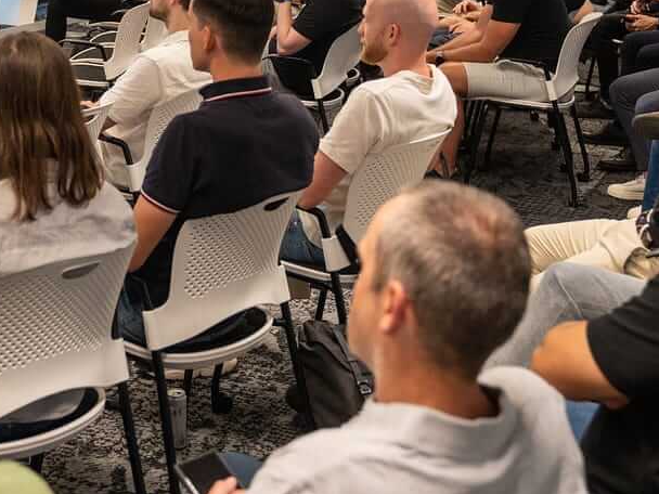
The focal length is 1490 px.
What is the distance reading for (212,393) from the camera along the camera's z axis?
4447 mm

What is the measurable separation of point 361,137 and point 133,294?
86cm

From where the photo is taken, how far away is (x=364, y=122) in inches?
167

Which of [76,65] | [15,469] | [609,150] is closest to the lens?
[15,469]

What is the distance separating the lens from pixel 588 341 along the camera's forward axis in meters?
2.41

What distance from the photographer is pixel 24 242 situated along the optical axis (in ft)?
9.71

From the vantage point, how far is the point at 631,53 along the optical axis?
8.61 m

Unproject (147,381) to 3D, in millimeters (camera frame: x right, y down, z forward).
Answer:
(-563, 420, 4645)

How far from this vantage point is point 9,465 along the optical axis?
1.64 m

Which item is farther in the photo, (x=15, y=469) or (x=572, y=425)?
(x=572, y=425)

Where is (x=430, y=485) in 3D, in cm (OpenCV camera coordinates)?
(11, 27, 175)

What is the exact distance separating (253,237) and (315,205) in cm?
59

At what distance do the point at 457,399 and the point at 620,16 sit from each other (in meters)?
7.77

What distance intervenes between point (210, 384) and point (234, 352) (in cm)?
93

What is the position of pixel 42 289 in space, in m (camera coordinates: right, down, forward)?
(-0.58, 0.09, 3.01)

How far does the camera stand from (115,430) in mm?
4313

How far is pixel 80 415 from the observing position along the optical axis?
3212 mm

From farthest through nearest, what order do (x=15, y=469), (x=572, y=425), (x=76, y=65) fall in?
(x=76, y=65)
(x=572, y=425)
(x=15, y=469)

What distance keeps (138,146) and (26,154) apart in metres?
2.12

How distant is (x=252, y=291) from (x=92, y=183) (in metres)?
0.80

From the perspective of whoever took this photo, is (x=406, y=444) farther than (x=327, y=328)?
No

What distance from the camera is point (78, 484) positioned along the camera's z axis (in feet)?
12.8
